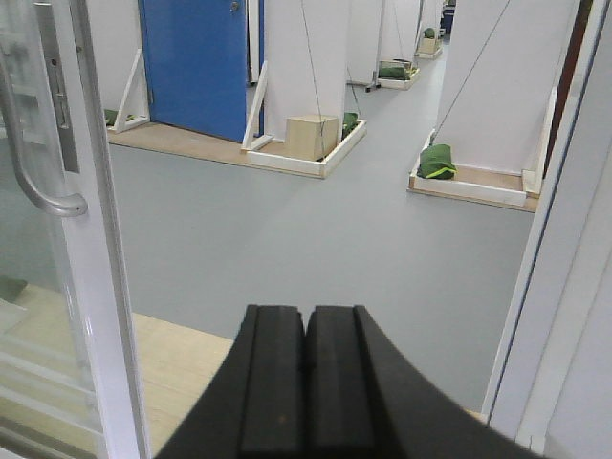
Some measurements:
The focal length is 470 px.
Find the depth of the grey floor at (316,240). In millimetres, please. The camera is 2203 millimetres from the grey floor at (316,240).
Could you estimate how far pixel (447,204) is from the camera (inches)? Roughly 103 inches.
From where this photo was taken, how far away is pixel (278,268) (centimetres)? Maybe 197 centimetres.
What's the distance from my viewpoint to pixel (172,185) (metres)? Estimated at 2.75 metres.
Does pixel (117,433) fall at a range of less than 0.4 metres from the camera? no
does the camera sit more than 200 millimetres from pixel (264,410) no
